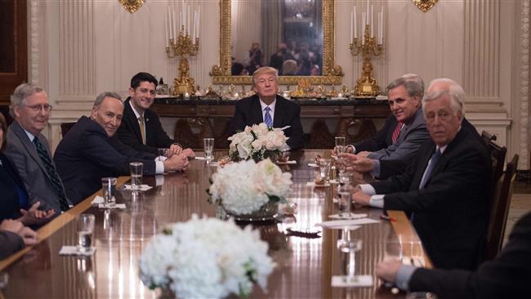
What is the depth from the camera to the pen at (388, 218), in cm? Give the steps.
Opposite edges: (380, 215), (397, 220)
Real span across the line of sight: about 7.9 cm
Span in pixels = sqrt((397 - 380)^2 + (220 - 215)^2) = 18 px
Focal length: about 900 px
Depth = focal length * real span / span in pixels = 900 * 7.9 / 18 = 395.0 cm
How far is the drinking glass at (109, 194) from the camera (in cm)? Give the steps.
Opposite edges: (108, 177), (108, 207)
Real span across the line of sight: about 14.7 cm
Span in pixels = 207 - 177 = 30 px
Depth = focal length * real span / span in pixels = 900 * 14.7 / 30 = 441.0 cm
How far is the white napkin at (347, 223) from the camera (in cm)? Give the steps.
Opposite edges: (316, 225), (380, 221)
Real span across the line of sight: about 28.6 cm
Span in pixels = sqrt((380 - 316)^2 + (225 - 221)^2) = 64 px
Depth = focal length * real span / span in pixels = 900 * 28.6 / 64 = 402.2 cm
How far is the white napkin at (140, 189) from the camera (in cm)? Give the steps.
Opposite edges: (123, 187), (152, 188)
Real span across the line of sight: about 16.6 cm
Span in pixels = sqrt((152 - 123)^2 + (188 - 187)^2) = 29 px
Depth = focal length * real span / span in pixels = 900 * 16.6 / 29 = 515.2 cm
